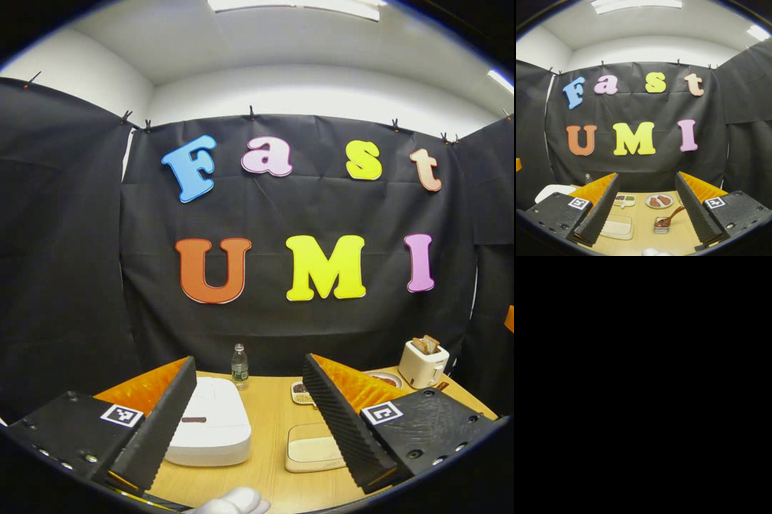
Input: Estimate depth: the divided dish @ <624, 201>. Reply in plain English.
Output: The divided dish @ <624, 201> has a depth from the camera of 25.6 inches.
Input: Estimate depth: the spot at <674, 177>. Reply in plain English.
Output: The spot at <674, 177> has a depth from the camera of 36.2 inches.
Input: Estimate depth: the spot at <699, 77>. Reply in plain English.
Output: The spot at <699, 77> has a depth from the camera of 43.4 inches.
